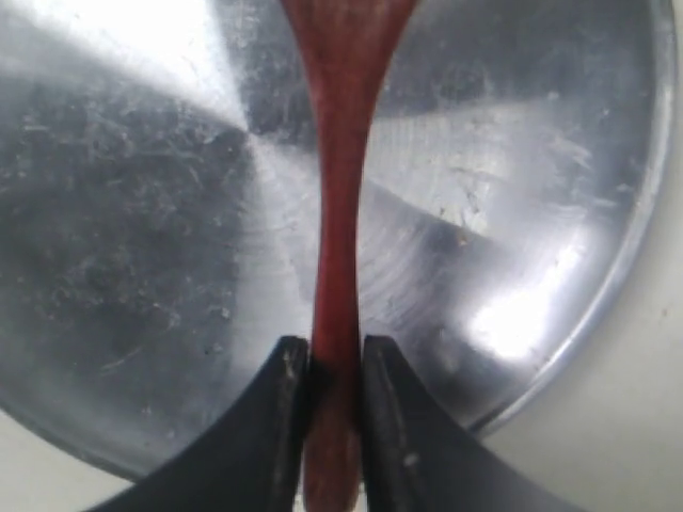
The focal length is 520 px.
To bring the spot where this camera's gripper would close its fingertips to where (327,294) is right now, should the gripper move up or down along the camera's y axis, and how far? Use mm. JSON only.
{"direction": "up", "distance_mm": 20}

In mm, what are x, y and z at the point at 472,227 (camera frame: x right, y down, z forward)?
(35, -2, 138)

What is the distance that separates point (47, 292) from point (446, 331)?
112 millimetres

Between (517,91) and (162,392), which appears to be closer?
(517,91)

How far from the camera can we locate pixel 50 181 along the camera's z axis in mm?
144

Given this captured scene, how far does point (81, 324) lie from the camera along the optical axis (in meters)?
0.150

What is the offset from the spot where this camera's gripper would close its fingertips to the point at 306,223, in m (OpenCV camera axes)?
(-0.008, -0.035, 0.021)

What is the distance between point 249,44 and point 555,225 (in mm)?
90

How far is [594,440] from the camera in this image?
0.152 m

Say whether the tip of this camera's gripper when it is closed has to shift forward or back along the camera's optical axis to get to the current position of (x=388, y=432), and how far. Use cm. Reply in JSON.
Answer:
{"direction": "back", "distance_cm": 4.0}

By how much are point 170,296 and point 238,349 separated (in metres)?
0.024

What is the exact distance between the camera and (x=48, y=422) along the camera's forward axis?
0.147 metres

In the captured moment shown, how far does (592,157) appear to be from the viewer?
0.128 m

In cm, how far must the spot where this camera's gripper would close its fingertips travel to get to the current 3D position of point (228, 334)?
4.2

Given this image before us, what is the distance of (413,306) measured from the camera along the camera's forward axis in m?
0.143

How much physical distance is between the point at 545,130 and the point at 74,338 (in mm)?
139

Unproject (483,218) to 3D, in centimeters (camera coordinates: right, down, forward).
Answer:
(3.8, -0.4, 13.7)

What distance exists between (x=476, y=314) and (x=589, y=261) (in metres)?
0.031

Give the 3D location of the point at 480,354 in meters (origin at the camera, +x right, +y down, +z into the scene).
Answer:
(0.038, 0.032, 0.141)

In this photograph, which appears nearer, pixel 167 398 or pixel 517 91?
pixel 517 91

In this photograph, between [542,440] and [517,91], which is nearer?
[517,91]

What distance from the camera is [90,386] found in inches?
5.93

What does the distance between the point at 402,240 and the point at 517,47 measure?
5.5cm

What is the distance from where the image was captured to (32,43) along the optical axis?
0.447 ft

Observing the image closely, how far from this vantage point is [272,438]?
7.6 centimetres
